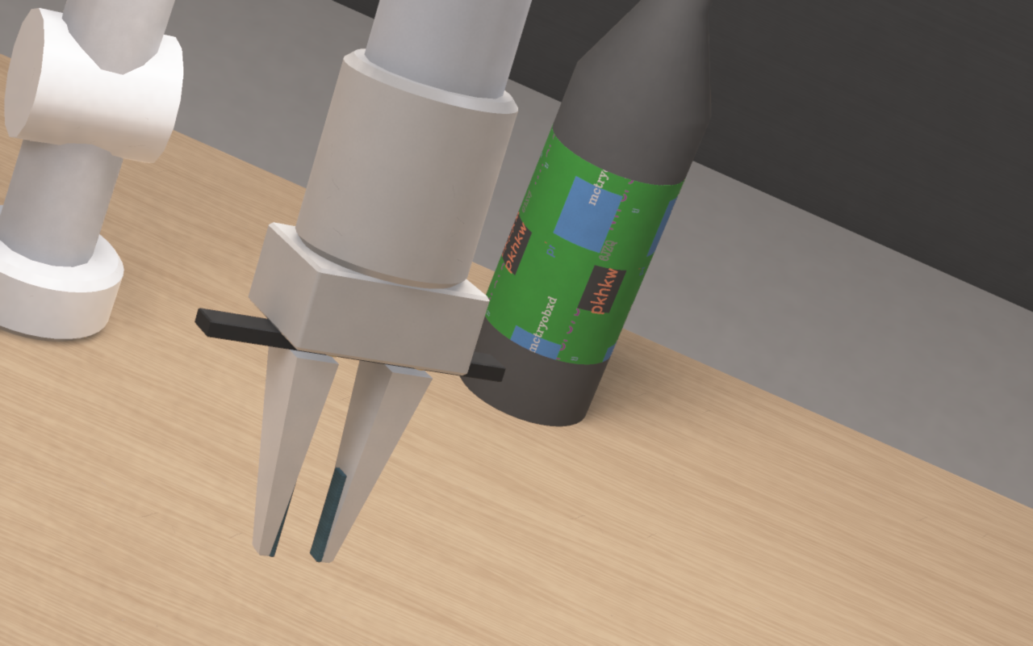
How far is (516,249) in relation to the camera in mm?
1372

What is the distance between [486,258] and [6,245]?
6.914 feet

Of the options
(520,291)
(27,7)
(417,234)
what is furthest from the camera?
(27,7)

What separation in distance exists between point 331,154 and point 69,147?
404 millimetres

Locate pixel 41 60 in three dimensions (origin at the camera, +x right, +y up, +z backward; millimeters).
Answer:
(-225, 124, -1220)

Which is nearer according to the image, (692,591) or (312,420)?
(312,420)

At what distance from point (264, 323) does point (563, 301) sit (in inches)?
18.99

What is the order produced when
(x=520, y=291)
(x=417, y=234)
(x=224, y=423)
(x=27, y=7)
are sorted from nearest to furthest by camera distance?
(x=417, y=234), (x=224, y=423), (x=520, y=291), (x=27, y=7)

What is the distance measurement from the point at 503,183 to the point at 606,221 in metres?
2.295

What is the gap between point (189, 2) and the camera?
3832mm

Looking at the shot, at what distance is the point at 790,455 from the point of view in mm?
1473

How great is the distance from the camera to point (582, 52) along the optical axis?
157.16 inches

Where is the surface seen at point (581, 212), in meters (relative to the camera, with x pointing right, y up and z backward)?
(0.034, 0.057, -1.342)

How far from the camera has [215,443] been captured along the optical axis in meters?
1.250

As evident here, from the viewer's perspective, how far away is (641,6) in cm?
132.7

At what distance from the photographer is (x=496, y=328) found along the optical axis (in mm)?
1384

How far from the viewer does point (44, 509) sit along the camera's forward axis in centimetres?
114.3

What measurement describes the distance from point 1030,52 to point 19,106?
277.5 centimetres

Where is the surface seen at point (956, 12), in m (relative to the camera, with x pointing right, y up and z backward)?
(0.653, 0.460, -3.824)

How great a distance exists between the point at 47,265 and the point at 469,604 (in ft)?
0.898

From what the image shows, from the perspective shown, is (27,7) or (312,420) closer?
(312,420)

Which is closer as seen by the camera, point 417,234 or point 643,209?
point 417,234

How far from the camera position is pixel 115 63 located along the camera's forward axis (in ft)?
4.038
